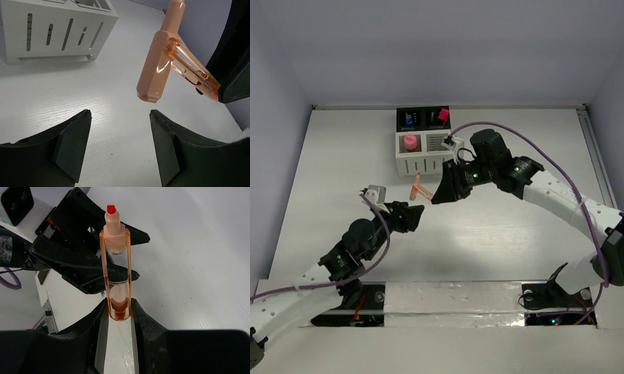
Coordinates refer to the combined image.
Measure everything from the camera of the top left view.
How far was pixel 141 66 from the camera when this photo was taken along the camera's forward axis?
1.573ft

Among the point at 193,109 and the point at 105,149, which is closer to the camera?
the point at 105,149

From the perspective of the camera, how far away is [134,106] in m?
0.385

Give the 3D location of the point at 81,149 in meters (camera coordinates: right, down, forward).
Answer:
(-0.035, 0.043, 0.120)

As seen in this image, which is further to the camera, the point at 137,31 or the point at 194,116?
the point at 137,31

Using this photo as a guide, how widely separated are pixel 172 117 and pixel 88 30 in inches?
12.36

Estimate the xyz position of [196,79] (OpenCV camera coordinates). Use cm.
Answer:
(5.1, -1.2, 11.0)

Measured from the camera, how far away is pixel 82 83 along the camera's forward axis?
339 millimetres

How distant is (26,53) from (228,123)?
69.1 centimetres

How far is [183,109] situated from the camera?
0.482 m

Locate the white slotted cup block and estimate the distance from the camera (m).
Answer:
(58, 31), 0.263 m

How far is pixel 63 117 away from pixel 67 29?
160 mm

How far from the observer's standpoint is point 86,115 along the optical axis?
0.135m

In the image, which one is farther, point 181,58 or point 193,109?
point 193,109

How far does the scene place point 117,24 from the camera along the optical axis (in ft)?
1.713

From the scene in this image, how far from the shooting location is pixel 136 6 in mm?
671

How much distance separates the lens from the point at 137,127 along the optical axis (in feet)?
1.178

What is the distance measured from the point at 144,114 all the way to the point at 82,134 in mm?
278
